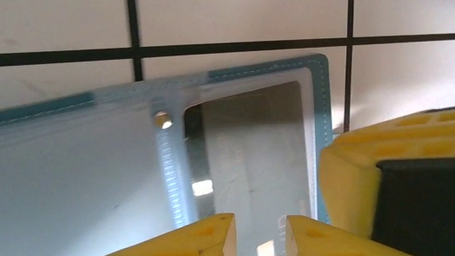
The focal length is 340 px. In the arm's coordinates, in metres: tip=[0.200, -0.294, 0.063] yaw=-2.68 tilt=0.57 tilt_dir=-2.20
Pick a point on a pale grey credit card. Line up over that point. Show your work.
Pale grey credit card: pixel (249, 148)
Where the gripper would land: (200, 172)
Gap right in the image: about 0.022 m
Gap up in the image: about 0.006 m
Image right, in the arm's axes = (cos(yaw), sin(yaw)) = (cos(-2.68), sin(-2.68)) = (-0.895, -0.445)
Image up, in the arm's axes = (-sin(yaw), cos(yaw)) = (0.445, -0.895)
Move = gap right * image right + gap up * image up = 0.022 * (-0.895, -0.445) + 0.006 * (0.445, -0.895) = (-0.017, -0.015) m
Goal = tip + move = (0.200, -0.294) + (-0.017, -0.015) = (0.183, -0.309) m
Length of the move = sqrt((-0.017)^2 + (-0.015)^2) = 0.023 m
Lined up before the move (within 0.02 m)? 0.023 >= 0.02, so no
